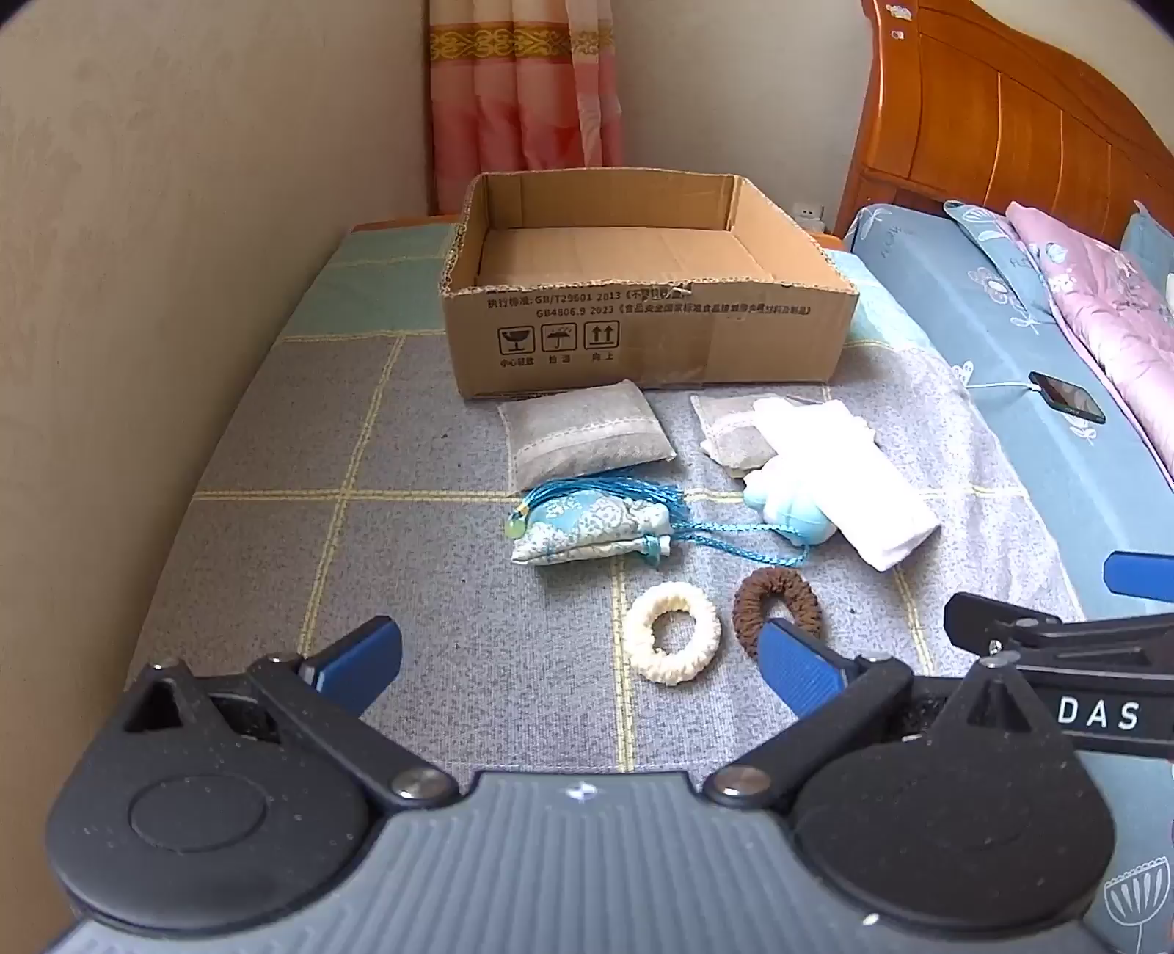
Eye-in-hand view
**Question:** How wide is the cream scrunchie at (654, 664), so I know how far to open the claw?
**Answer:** About 4.3cm.

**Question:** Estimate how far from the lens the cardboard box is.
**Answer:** About 29.9cm.

